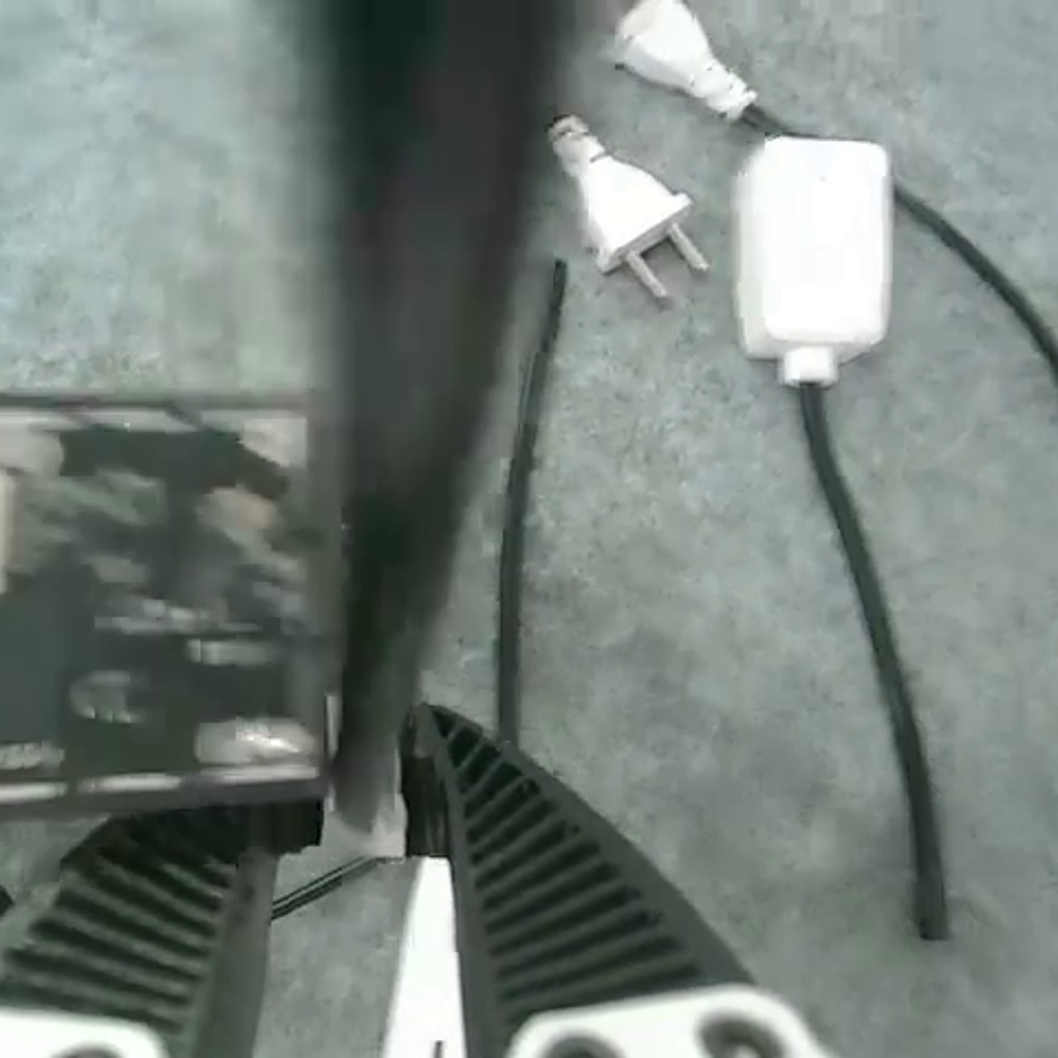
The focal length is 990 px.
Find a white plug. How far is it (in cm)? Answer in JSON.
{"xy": [812, 197], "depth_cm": 22.5}
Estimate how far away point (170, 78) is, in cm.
24.4
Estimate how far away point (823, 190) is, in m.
0.23
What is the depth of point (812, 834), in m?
0.22
